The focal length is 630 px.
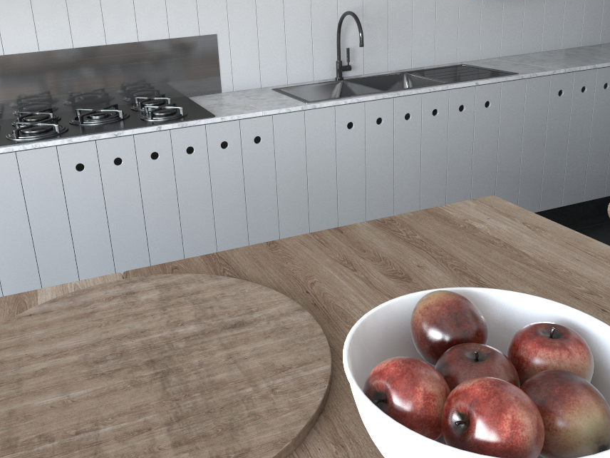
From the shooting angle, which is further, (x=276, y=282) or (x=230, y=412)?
(x=276, y=282)

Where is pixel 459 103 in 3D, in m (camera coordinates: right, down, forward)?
(0.76, -0.62, 3.11)

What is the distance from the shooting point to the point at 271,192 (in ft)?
9.40

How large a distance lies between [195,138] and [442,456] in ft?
7.25

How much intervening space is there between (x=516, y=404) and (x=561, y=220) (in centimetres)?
331

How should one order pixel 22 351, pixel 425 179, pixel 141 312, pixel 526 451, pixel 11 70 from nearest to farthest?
pixel 526 451 < pixel 22 351 < pixel 141 312 < pixel 11 70 < pixel 425 179

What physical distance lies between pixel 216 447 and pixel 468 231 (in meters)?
0.83

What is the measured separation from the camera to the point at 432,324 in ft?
2.52

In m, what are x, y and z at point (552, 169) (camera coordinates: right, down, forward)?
(1.34, -0.33, 3.50)

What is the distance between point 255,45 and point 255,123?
0.67 metres

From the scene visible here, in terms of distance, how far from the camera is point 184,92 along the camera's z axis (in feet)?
10.2

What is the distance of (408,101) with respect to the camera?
2993mm

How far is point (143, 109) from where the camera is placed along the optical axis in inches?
112

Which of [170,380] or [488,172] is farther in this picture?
[488,172]

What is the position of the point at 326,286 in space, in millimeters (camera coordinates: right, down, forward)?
(41, 108, 1209)

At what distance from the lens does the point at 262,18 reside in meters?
3.14

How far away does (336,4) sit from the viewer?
3.28 metres

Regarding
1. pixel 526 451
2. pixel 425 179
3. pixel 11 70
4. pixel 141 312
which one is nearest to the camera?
pixel 526 451

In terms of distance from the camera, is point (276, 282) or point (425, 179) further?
point (425, 179)

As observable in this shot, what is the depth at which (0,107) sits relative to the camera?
2.79m

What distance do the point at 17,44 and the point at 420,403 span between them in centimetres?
272

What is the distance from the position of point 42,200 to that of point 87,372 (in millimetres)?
1721

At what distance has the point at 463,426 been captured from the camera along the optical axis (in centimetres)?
62
